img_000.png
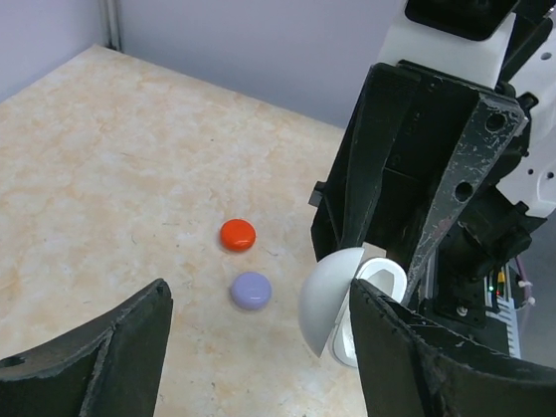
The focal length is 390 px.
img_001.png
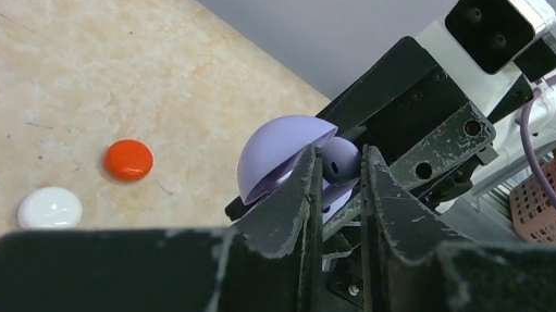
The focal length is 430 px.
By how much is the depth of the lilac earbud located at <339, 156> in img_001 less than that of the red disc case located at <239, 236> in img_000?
384 mm
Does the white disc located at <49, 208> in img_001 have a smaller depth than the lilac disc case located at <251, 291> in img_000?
Yes
